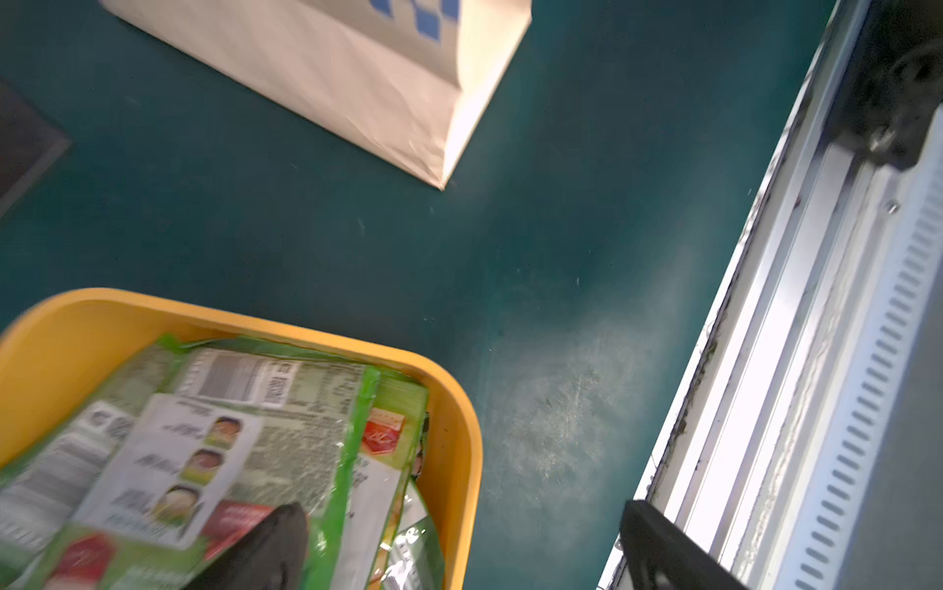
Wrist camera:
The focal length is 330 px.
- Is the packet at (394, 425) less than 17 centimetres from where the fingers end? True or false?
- True.
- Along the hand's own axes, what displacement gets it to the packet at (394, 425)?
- Left 3.8 centimetres / down 4.1 centimetres / forward 7.0 centimetres.
